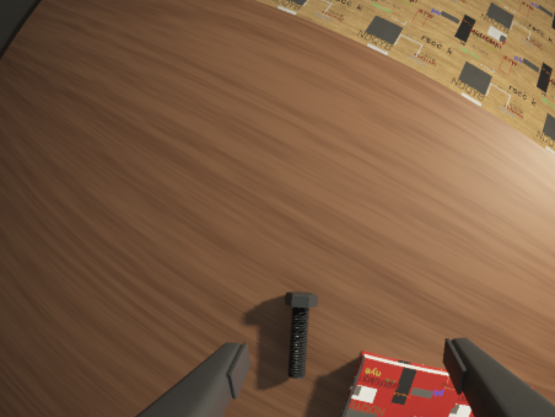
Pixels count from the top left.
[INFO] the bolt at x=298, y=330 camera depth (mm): 215
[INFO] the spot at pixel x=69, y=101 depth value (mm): 282
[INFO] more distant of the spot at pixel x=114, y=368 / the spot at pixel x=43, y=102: spot at pixel x=43, y=102
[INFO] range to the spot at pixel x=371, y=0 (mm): 1049
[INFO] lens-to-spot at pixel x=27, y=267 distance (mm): 266
